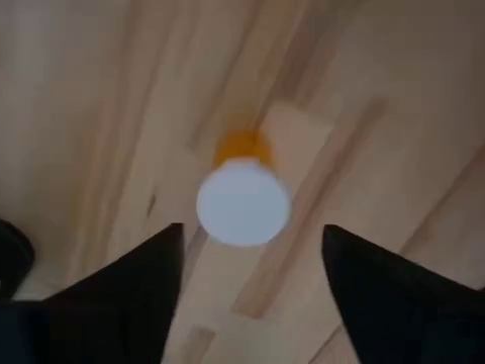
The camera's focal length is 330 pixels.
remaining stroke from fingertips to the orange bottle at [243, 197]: 0.041 metres
